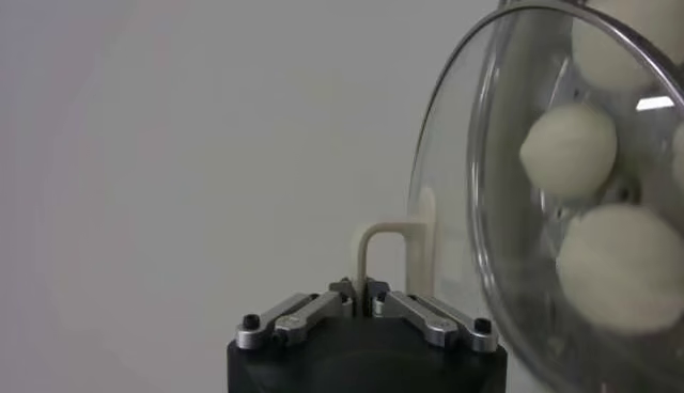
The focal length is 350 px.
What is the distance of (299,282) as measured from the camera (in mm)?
570

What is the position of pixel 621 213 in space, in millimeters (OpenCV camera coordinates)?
(152, 6, 189)

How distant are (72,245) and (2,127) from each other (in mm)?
219

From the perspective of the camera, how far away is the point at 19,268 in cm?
59.6

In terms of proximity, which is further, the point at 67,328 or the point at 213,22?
the point at 67,328

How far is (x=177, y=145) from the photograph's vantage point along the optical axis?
555 mm

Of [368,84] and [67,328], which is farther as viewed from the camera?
[67,328]

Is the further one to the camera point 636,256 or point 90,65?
point 90,65

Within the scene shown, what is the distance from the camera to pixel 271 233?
56.3 centimetres

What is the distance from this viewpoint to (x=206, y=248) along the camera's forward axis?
57.1 cm

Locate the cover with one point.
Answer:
(470, 182)

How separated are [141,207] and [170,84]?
20.2 cm

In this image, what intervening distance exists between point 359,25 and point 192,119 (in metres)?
0.292

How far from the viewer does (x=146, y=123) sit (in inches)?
21.95

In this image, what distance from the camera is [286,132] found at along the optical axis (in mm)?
543

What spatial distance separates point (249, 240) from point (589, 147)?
1.515 ft

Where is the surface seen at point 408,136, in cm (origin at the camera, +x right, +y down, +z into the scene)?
(10.2, -10.1, 53.8)

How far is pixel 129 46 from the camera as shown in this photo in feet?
1.781
